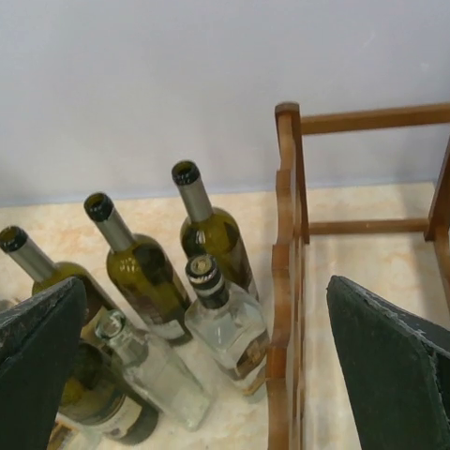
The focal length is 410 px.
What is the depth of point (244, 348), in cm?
41.3
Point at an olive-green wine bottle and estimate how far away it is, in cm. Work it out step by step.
Pixel: (142, 276)
Opposite edges: (116, 286), (162, 250)
Apparent size = sqrt((162 - 116)^2 + (286 - 250)^2) = 58 px
Actual size ≈ 7.0 cm
Depth = focal length * actual size / apparent size = 410 * 7.0 / 58 = 49.5 cm
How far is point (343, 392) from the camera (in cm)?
51.9
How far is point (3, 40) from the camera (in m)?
0.62
